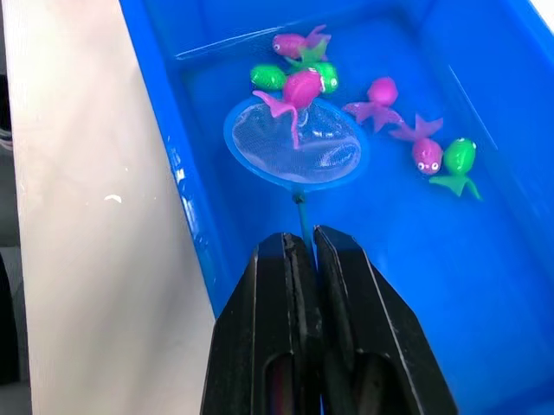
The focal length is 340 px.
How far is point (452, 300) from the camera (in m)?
0.190
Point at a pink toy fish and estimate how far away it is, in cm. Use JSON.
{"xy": [287, 45], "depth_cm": 22.4}
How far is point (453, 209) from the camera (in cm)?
20.7
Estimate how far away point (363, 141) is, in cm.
18.1
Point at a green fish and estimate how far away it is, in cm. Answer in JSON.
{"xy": [459, 157], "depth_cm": 19.8}
